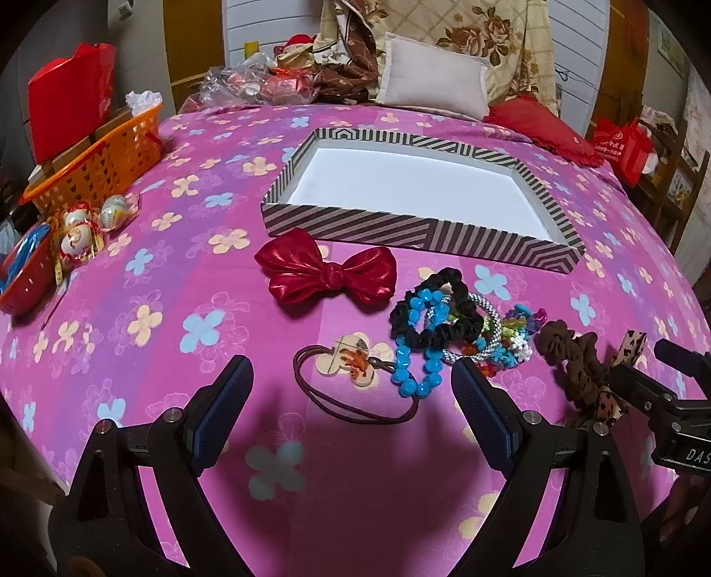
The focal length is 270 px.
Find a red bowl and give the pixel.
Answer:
(27, 280)

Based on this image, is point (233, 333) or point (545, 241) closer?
point (233, 333)

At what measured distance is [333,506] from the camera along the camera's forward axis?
114 millimetres

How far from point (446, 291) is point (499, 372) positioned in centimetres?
7.7

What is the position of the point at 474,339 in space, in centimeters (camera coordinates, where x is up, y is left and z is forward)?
(-3.1, -7.8, 15.9)

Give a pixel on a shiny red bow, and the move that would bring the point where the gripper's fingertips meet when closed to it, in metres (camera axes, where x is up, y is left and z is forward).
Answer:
(331,275), offset (0.045, 0.014, 0.063)

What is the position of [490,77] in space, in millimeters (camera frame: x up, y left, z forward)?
(849, -552, 732)

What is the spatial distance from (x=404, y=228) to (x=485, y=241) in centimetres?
7.4

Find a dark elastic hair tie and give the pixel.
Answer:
(338, 400)

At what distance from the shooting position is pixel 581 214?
0.331 m

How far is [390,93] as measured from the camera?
740mm

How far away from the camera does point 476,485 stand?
0.119 m

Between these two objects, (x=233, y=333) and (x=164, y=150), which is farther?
(x=164, y=150)

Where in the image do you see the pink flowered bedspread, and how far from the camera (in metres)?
[133,275], 0.214 metres

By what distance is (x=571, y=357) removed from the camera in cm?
14.8

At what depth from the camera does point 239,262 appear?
227mm

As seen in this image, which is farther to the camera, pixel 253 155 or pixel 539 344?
pixel 253 155

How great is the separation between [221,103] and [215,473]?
0.905m

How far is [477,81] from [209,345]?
1.133 metres

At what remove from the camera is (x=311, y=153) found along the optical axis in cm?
35.1

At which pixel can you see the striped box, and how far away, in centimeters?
(400, 227), 22.1 centimeters

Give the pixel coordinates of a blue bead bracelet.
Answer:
(418, 351)

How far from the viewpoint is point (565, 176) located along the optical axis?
438 millimetres
